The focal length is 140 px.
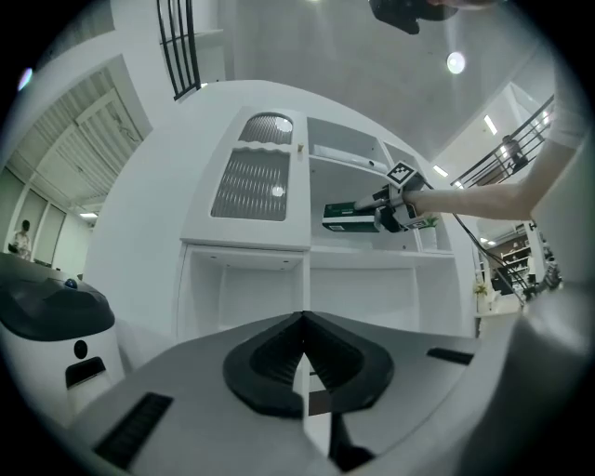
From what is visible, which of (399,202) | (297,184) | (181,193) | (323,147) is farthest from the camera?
(181,193)

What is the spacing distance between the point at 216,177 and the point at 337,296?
1.893 ft

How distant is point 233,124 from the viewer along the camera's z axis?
0.409 m

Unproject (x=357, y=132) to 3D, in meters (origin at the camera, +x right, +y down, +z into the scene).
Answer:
(0.291, -0.549, 0.579)

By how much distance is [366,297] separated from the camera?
551mm

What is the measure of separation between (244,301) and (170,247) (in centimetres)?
38.0

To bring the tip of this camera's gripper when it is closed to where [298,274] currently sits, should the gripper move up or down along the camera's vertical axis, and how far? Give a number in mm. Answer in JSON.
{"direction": "down", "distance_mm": 30}

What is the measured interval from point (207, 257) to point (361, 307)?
58.6cm

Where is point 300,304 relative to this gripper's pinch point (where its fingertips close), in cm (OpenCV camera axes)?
(-0.6, 9.0, 18.9)

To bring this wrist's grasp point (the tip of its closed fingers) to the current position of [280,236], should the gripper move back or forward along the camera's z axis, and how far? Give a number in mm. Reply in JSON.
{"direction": "forward", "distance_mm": 190}

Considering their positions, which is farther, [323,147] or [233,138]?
[323,147]

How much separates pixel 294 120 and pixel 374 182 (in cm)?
41.8

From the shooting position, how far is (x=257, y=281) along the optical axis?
48.2 centimetres

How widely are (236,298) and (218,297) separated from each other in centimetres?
6.4

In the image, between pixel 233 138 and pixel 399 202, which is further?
pixel 233 138

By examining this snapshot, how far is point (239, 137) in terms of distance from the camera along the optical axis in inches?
15.31

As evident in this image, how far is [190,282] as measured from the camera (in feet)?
0.848

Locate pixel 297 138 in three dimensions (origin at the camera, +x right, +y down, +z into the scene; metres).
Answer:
(-0.011, -0.360, 0.428)

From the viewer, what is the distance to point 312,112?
1.038 meters

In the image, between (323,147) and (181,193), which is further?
(181,193)

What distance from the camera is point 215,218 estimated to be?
11.23 inches

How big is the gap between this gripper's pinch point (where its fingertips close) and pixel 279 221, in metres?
0.229

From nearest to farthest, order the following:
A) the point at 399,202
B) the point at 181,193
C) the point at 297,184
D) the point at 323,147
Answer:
1. the point at 399,202
2. the point at 297,184
3. the point at 323,147
4. the point at 181,193

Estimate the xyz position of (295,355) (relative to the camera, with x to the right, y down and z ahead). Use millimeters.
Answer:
(-4, 86, 87)

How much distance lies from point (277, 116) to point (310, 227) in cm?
52.6

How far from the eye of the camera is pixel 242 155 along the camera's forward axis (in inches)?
14.38

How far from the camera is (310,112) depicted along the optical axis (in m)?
1.042
